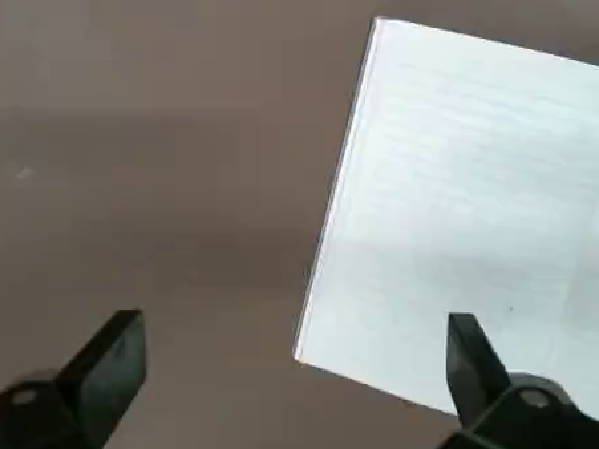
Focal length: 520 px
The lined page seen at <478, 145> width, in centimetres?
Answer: I'd estimate 14.1 centimetres.
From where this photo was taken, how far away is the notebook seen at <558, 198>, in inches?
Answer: Its depth is about 11.2 inches.
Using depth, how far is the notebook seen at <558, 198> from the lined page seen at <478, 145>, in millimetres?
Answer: Straight line: 54 millimetres.
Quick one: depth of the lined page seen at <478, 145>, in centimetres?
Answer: 28.4 centimetres from the camera.
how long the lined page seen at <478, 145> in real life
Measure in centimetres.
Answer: Around 21.4 centimetres long.
